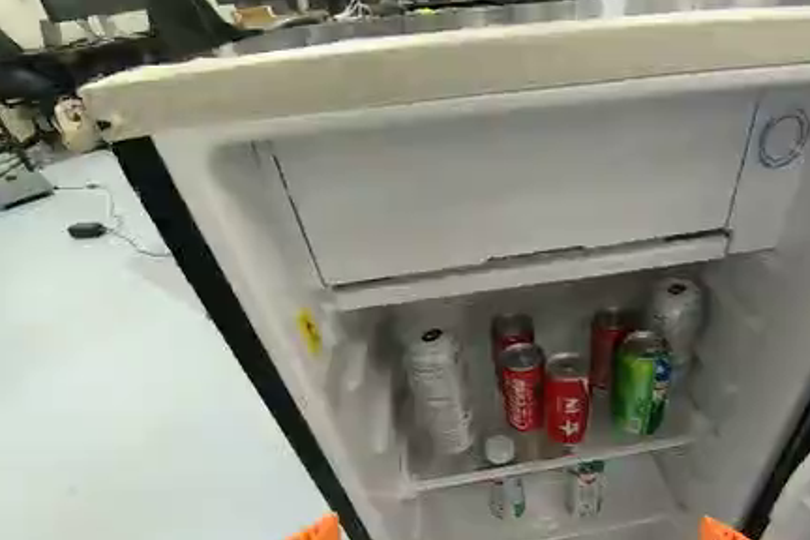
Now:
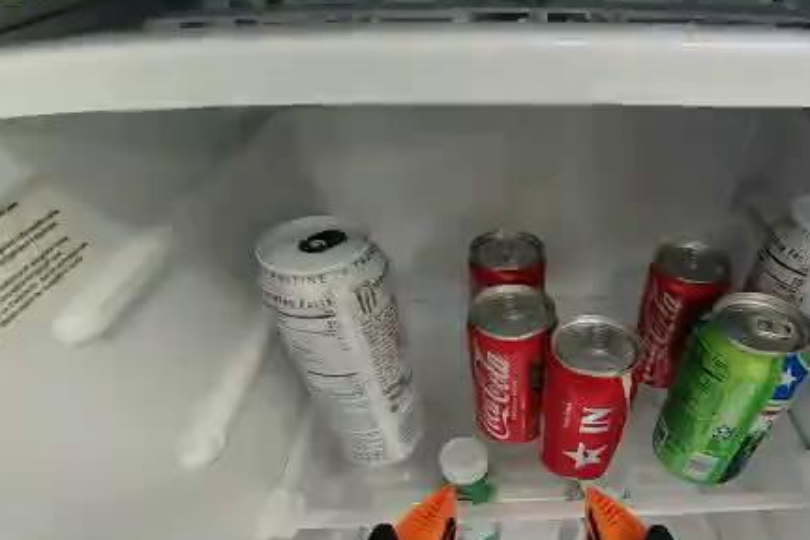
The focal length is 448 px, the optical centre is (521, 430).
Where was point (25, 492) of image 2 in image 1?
[351, 447]
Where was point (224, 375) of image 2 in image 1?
[380, 408]
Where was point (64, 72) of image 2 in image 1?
[380, 294]
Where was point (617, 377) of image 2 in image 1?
[580, 380]
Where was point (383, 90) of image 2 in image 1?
[483, 288]
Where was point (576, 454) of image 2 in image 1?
[565, 427]
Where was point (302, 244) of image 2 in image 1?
[423, 337]
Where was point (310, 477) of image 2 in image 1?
[415, 466]
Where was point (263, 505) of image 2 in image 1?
[397, 480]
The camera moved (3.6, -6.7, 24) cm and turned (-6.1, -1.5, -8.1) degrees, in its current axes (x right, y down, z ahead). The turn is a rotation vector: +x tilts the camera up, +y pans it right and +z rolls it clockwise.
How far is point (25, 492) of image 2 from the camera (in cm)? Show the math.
Same point in image 1: (351, 447)
Lens distortion: too large to triangulate
Depth by eye ~ 14.9 cm
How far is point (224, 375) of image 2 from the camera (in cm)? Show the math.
Same point in image 1: (380, 408)
Lens distortion: small
Corrected for the turn = (380, 408) rotated by (6.1, 1.5, 8.1) degrees = (399, 341)
Parallax in x = 399 - 224 = 175 px
Pixels from centre = 399 - 521 = -122 px
Depth = (focal length * move right - pixels from centre * move ahead) / parallax = (448 * 3.6 - (-122) * 24) / 175 = (1612.8 - (-2928)) / 175 = 4540.8 / 175 = 25.9 cm
